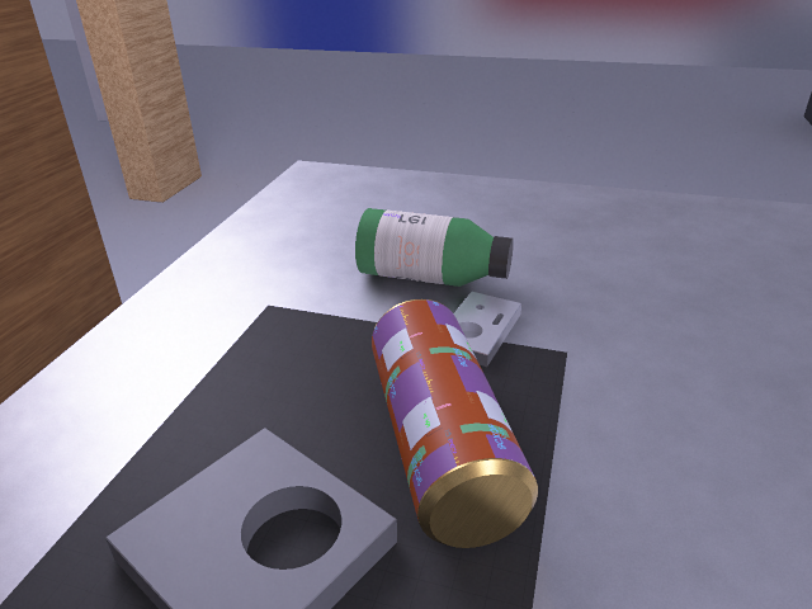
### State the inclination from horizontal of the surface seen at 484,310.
4 deg

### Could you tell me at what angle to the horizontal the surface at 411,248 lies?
64 deg

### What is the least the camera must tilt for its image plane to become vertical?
32 deg

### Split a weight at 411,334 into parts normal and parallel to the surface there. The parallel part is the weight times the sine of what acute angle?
19 deg

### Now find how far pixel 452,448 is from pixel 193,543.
117 millimeters

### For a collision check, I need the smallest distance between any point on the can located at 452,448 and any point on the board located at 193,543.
9 millimeters

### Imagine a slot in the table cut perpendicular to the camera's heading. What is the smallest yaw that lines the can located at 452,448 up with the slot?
78 deg

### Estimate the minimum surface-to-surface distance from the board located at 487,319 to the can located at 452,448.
11 millimeters

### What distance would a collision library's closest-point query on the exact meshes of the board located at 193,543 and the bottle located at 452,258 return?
174 millimeters

